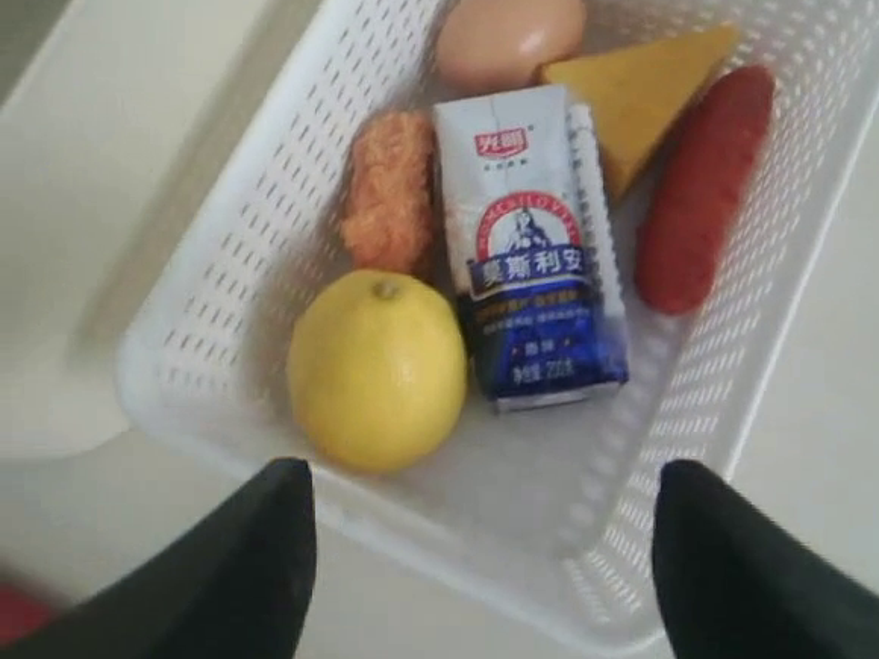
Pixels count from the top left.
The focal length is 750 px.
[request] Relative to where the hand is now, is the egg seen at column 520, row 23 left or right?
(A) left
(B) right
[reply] (B) right
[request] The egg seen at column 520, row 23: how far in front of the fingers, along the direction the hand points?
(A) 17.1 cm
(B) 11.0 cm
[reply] (A) 17.1 cm
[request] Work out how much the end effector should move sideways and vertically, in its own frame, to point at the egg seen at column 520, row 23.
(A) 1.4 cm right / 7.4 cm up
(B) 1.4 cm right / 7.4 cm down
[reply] (A) 1.4 cm right / 7.4 cm up
